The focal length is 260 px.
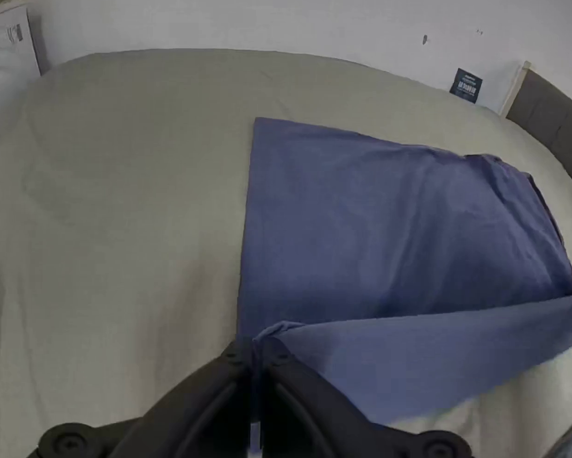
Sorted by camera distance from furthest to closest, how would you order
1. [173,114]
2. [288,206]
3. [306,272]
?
[173,114] → [288,206] → [306,272]

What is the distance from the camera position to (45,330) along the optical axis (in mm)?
151

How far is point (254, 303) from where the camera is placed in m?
0.210

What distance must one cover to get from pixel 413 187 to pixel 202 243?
0.274 metres

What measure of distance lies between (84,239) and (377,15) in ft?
3.686

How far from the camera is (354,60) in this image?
887mm

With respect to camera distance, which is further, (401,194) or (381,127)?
(381,127)

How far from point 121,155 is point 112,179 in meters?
0.051

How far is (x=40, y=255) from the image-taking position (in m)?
0.191

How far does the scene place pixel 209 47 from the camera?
2.643 feet

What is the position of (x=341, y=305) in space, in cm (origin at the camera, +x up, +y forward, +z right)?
(-6.7, 22.0, 4.9)

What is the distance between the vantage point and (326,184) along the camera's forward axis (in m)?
0.312

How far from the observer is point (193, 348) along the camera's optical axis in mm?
178

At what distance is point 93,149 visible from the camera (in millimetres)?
304

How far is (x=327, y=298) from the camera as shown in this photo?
223 mm

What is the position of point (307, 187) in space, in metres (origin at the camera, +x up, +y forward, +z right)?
(0.049, 0.304, 0.025)

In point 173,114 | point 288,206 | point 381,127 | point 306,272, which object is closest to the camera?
point 306,272

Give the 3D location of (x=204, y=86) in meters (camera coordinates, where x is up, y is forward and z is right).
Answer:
(0.296, 0.475, -0.162)

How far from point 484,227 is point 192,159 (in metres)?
0.403

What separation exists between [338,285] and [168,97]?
445 mm

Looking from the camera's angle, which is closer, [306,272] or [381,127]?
[306,272]

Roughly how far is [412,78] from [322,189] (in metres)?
1.015

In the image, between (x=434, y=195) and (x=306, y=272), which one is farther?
(x=434, y=195)
